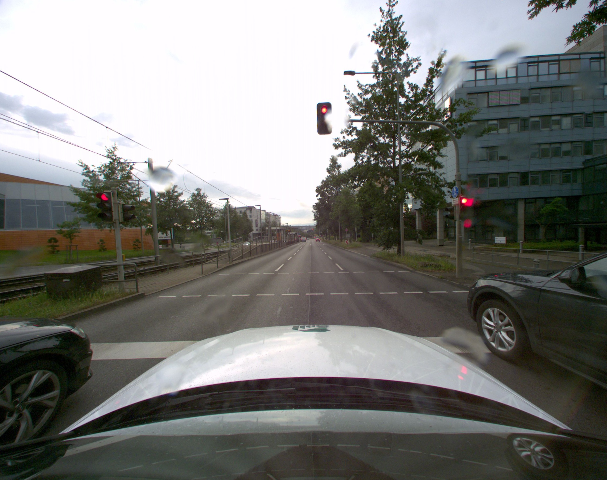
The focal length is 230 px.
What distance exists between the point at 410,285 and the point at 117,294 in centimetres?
857

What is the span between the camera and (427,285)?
23.6 feet

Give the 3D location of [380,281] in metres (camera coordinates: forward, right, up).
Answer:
(8.18, 2.63, -1.52)

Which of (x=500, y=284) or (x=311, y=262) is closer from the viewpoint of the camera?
(x=500, y=284)

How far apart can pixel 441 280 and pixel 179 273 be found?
11259 millimetres

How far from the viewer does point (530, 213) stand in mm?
29467

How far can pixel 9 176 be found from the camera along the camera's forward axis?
45520mm

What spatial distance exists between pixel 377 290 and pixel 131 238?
54047mm

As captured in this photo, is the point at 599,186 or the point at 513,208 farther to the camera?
the point at 513,208

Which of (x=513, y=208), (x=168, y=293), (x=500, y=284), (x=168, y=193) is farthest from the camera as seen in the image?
(x=168, y=193)

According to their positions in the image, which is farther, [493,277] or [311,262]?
[311,262]

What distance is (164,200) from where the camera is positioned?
39649 millimetres

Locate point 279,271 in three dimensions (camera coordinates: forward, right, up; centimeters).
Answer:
(1095, -135, -158)

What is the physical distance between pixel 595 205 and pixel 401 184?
3530 cm

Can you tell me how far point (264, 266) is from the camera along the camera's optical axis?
1313 cm

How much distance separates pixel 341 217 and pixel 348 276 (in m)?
29.7

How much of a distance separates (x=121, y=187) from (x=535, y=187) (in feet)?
172

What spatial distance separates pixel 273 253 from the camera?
24.9 m

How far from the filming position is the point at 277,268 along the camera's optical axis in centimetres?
1195

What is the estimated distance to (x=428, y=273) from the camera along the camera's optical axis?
9.49 m

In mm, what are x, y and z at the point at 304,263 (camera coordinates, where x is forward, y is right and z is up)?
(14517, -202, -1564)

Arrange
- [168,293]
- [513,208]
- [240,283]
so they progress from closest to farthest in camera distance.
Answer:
1. [168,293]
2. [240,283]
3. [513,208]

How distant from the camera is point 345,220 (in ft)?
120
